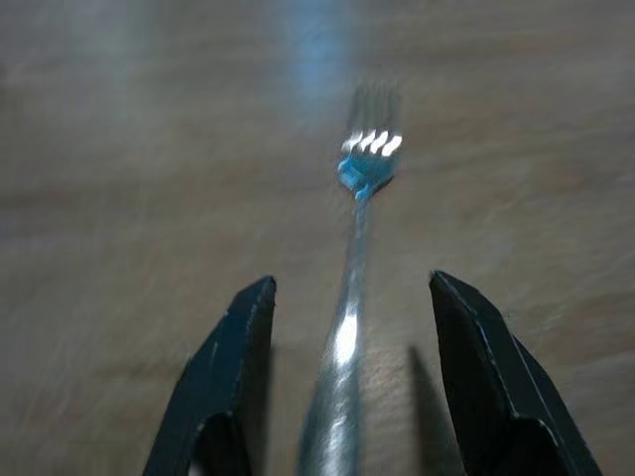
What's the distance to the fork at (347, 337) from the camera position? Approximately 0.124 m
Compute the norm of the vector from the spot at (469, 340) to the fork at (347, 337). Approximately 0.048 m
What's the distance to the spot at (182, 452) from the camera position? Approximately 0.062 m
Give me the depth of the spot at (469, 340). Approximately 0.081 m
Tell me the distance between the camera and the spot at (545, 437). Approximately 0.064 m
